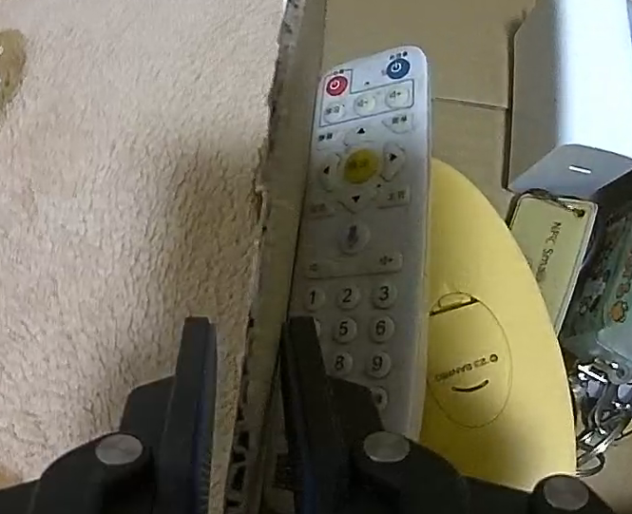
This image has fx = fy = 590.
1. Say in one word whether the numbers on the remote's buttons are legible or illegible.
Legible
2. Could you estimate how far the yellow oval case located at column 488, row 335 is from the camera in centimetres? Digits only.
14.3
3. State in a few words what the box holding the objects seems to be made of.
Corrugated cardboard
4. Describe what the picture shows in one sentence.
A black two-fingered gripper straddles the edge of a cardboard box holding a white remote control, a yellow rounded object, a white device and other small items, with a cream fleecy surface to the left.
